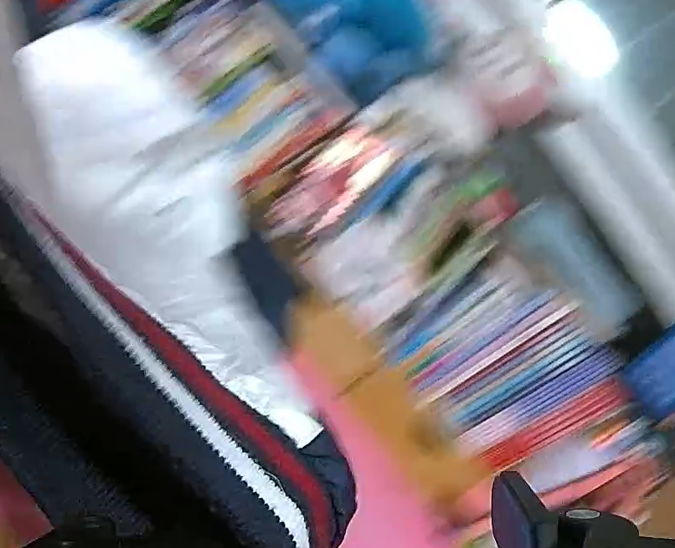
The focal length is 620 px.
- further back: the surface at (434, 119) or the surface at (667, 314): surface at (667, 314)
- the surface at (281, 217) distance from viewpoint (centimeters): 75.3
- distance camera to the surface at (531, 345) (centimeters): 78.1
- the surface at (423, 225) depth estimate (centimeters): 80.9
- distant one of the surface at (595, 383), the surface at (642, 9): surface at (642, 9)
- measured distance the surface at (642, 9) to the surface at (423, 225) (centimeters): 60.1
